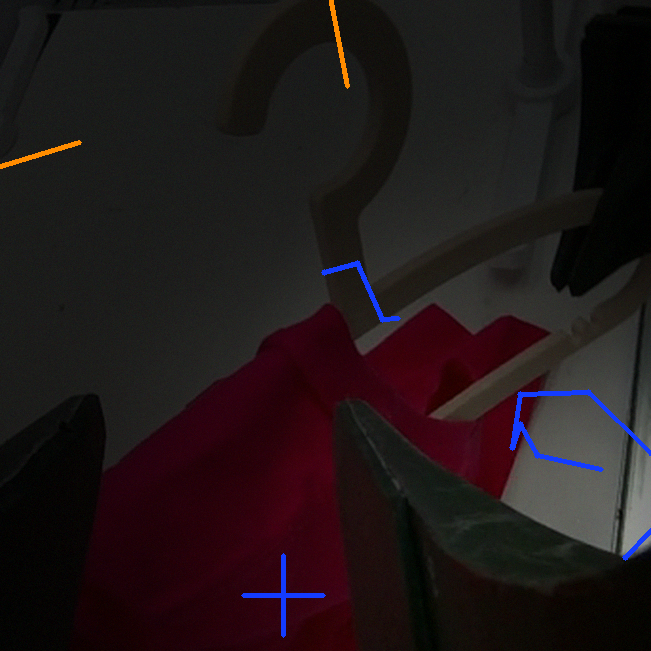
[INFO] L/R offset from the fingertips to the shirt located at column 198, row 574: 0.4 inches left
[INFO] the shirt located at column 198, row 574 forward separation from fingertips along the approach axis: 0.5 inches
